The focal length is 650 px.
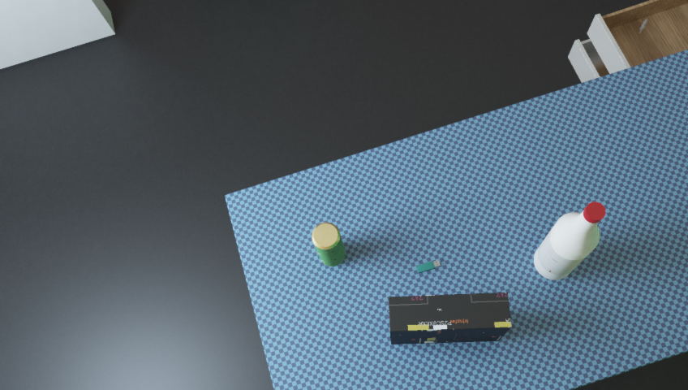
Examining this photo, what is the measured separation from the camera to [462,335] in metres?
1.16

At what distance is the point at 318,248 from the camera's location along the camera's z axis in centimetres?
120.7

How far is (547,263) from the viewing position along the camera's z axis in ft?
3.98

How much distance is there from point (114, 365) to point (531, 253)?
132.7cm

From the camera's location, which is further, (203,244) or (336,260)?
(203,244)

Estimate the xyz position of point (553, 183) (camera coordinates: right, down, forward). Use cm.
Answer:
(43.4, -2.4, 134.7)

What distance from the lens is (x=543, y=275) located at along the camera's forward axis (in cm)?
127.5

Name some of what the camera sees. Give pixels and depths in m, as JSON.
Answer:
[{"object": "plug", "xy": [427, 266], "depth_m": 1.299}, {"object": "bottle", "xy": [569, 242], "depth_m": 1.093}, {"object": "box", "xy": [449, 318], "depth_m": 1.109}, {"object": "can", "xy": [328, 244], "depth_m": 1.199}]

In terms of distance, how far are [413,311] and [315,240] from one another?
0.739 ft

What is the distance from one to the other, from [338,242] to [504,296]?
31.1 cm

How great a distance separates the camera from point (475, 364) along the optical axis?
123.2cm

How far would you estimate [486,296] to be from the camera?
111.6 centimetres

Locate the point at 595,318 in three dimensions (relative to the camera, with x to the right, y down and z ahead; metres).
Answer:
(0.480, 0.235, 1.245)

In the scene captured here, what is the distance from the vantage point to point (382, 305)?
4.220 feet

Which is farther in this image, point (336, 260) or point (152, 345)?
point (152, 345)

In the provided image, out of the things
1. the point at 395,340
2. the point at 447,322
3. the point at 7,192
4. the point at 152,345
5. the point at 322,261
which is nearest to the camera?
the point at 447,322

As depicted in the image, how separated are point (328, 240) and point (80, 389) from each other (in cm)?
118.7

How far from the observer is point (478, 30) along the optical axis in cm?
229.1
